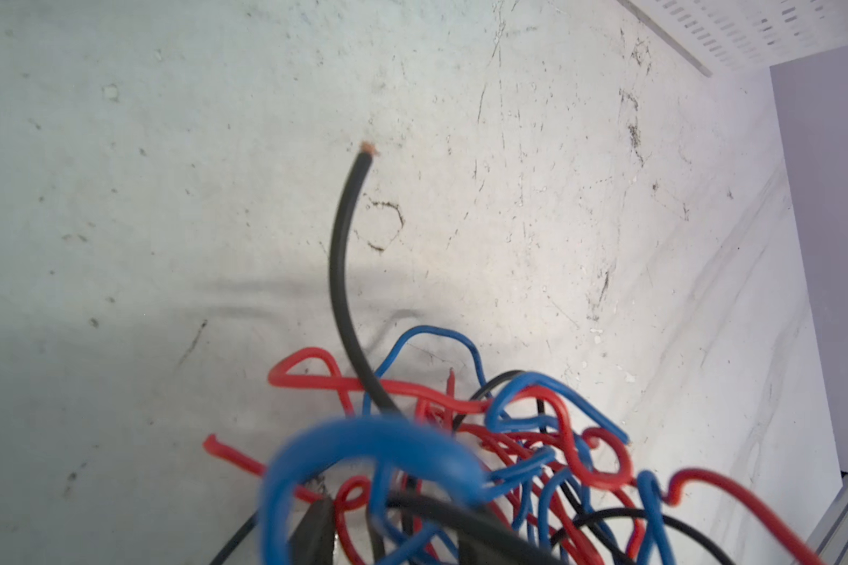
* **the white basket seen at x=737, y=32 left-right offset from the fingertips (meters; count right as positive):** +0.249
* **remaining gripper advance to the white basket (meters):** 0.256
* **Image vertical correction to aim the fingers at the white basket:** up
